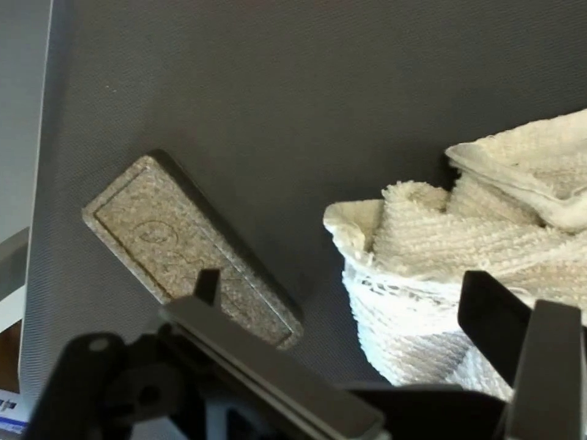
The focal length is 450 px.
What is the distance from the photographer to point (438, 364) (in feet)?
0.756

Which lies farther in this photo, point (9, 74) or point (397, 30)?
point (9, 74)

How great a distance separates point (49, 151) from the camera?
24.2cm

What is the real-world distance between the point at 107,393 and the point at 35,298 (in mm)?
209

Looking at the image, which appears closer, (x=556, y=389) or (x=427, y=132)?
(x=556, y=389)

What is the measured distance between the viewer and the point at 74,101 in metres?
0.236

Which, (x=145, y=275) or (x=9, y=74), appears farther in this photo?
(x=9, y=74)

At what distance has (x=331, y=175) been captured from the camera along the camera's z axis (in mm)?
241

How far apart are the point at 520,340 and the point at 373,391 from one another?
63 millimetres

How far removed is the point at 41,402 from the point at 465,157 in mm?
207

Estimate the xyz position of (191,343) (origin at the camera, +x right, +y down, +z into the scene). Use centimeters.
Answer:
(-2.4, 2.9, 10.4)

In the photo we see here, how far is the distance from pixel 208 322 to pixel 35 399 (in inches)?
9.39

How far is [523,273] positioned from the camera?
220mm

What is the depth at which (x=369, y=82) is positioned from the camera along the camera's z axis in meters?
0.231

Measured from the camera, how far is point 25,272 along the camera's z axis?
28.1 cm

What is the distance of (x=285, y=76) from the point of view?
0.232m

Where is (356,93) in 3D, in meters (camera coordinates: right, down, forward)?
(0.032, -0.065, 0.233)
